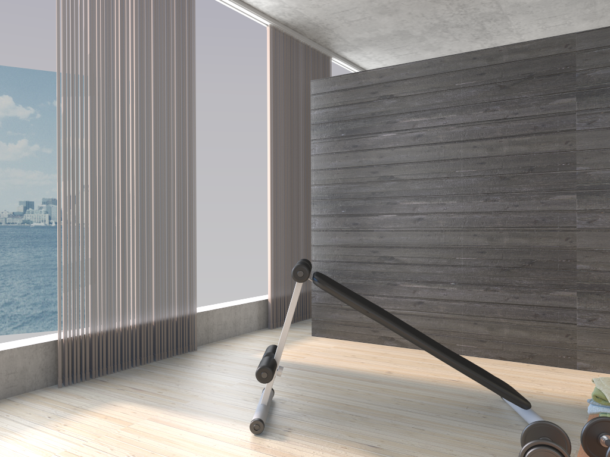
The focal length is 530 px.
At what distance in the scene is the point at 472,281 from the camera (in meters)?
3.71

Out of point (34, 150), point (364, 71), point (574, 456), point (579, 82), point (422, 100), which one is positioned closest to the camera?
point (574, 456)

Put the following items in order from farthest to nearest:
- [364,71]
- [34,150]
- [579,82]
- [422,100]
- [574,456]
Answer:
1. [34,150]
2. [364,71]
3. [422,100]
4. [579,82]
5. [574,456]

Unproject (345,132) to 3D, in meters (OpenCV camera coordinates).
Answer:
(0.33, -0.77, 4.24)

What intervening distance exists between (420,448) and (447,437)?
184 mm

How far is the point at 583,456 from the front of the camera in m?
2.09

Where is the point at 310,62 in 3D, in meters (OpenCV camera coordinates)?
(0.06, -1.66, 5.28)

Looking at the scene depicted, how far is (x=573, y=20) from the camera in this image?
187 inches

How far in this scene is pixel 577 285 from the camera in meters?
3.35

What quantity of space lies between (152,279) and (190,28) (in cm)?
185

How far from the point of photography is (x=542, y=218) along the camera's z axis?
136 inches

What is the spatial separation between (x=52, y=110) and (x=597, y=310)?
31902 millimetres

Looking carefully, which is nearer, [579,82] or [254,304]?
[579,82]

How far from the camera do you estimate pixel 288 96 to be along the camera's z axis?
16.2ft

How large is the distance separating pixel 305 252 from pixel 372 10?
89.6 inches

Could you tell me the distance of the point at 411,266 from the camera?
394cm

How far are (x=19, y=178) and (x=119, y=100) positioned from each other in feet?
97.1

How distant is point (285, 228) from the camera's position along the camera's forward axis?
4903 mm

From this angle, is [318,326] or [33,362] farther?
[318,326]

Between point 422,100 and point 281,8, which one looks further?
point 281,8

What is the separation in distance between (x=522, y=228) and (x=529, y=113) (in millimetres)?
767

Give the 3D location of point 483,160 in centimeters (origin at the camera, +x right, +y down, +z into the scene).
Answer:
(124, -47, 366)

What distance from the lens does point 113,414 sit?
2.58 metres
